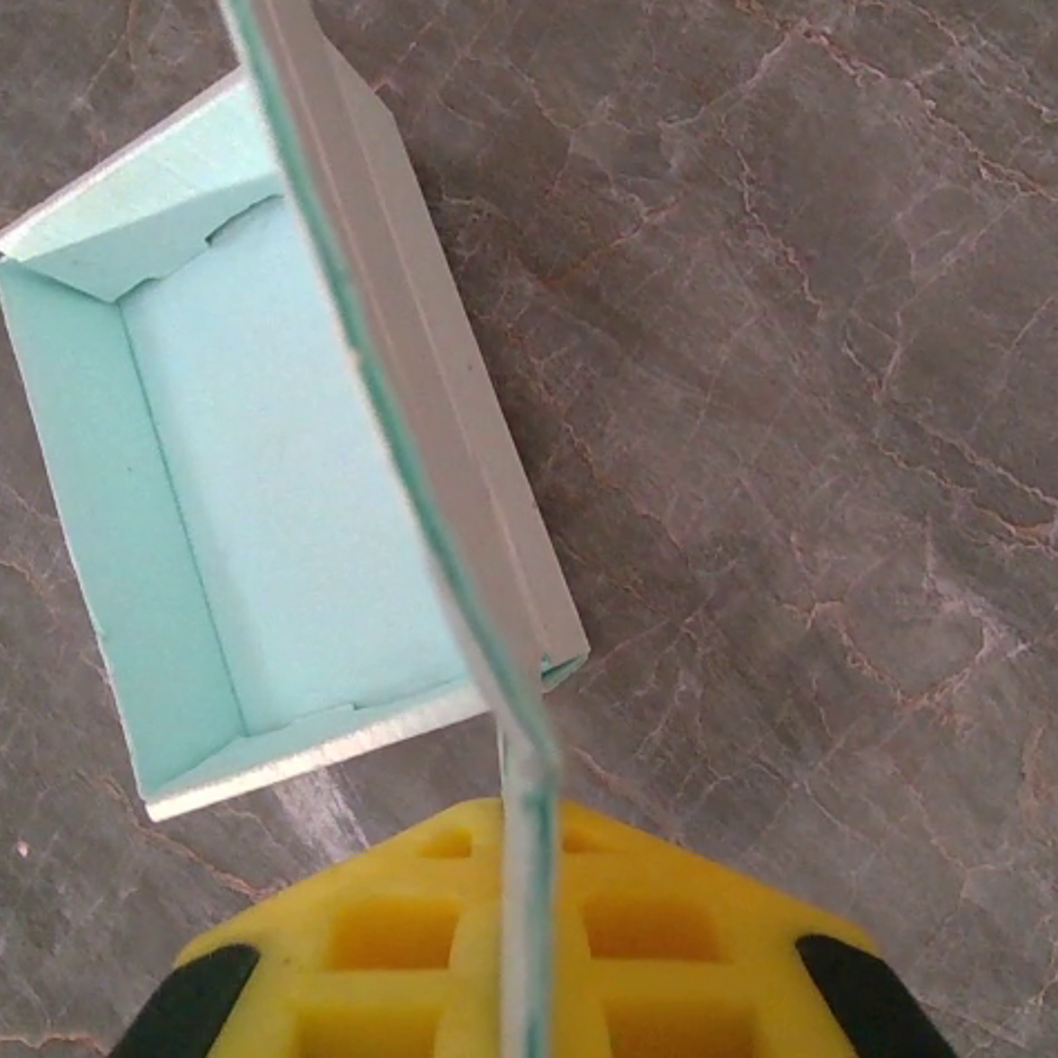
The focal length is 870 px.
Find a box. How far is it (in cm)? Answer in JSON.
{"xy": [301, 522], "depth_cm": 23.4}
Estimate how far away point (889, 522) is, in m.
0.21
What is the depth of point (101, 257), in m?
0.23
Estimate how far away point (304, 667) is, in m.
0.23
